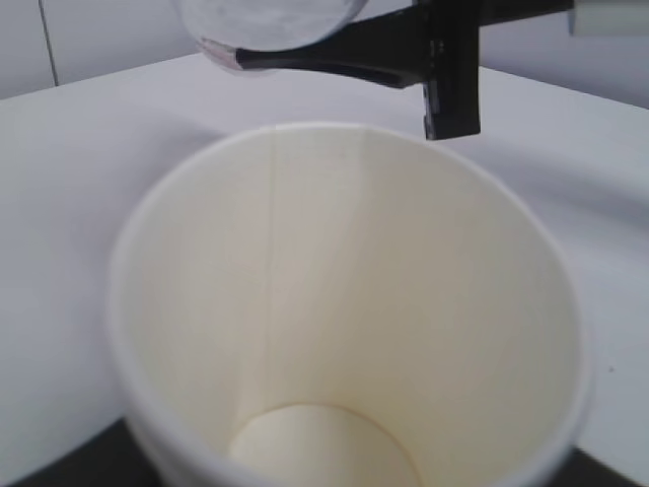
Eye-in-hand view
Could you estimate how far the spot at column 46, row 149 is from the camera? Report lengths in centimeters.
31.0 cm from the camera.

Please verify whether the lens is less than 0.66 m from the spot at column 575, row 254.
yes

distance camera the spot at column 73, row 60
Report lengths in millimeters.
The depth is 418 mm.

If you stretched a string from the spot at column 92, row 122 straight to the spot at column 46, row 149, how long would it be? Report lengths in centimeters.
The distance is about 4.8 cm.

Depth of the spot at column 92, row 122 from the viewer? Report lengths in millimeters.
Maybe 350 mm.

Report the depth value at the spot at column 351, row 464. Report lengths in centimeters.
That's 15.2 cm.

